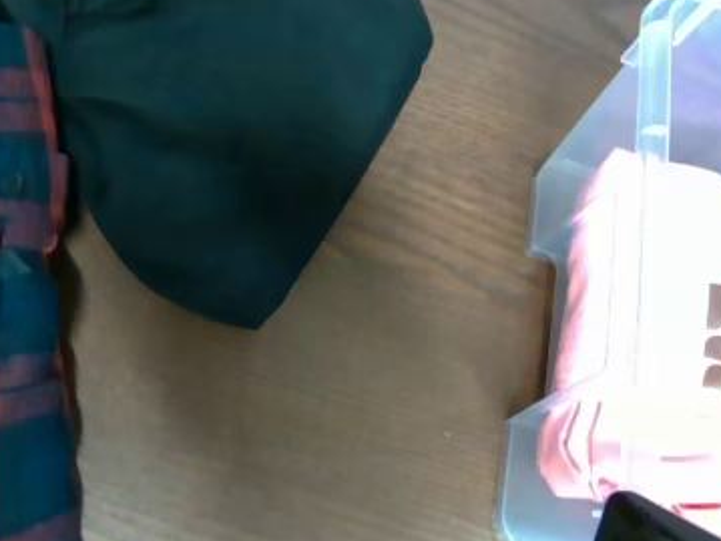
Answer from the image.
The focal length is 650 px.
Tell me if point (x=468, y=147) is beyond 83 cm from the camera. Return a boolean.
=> false
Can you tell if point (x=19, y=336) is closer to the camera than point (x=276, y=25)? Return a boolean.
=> true
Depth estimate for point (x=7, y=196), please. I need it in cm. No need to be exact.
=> 27 cm
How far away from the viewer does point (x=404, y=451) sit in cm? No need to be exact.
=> 35 cm
